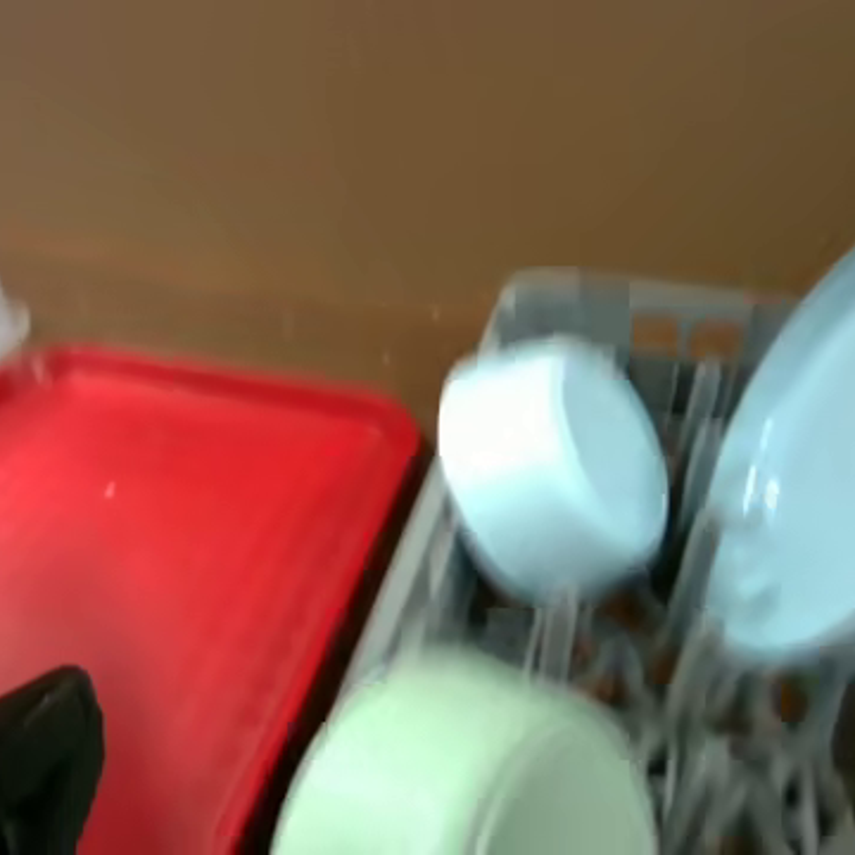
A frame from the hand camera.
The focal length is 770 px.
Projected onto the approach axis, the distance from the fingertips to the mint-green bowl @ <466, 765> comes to 57 millimetres.
